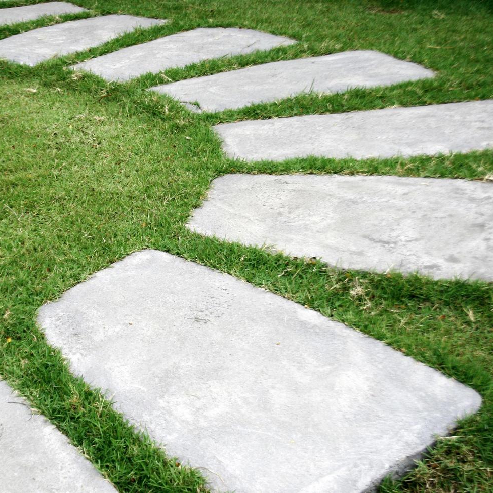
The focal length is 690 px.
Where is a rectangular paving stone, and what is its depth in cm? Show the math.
Pixel: (292, 79)
Endpoints: (155, 90), (427, 68)
Size in the image = sqrt((427 - 155)^2 + (90 - 68)^2) = 273 px
Real size: about 82.0 cm
Depth = focal length * real size / size in the image = 690 * 82.0 / 273 = 207.3 cm
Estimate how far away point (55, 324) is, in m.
1.33
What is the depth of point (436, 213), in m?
1.47
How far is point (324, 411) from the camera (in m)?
1.13
